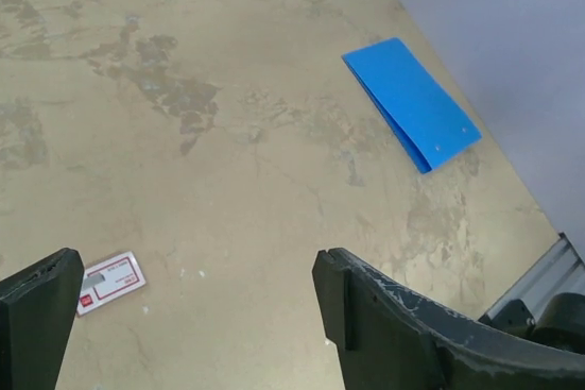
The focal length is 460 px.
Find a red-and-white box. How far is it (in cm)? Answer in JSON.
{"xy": [120, 270], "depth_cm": 44.8}
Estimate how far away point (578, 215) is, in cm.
74.0
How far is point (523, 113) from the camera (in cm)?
75.8
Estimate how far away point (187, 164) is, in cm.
53.3
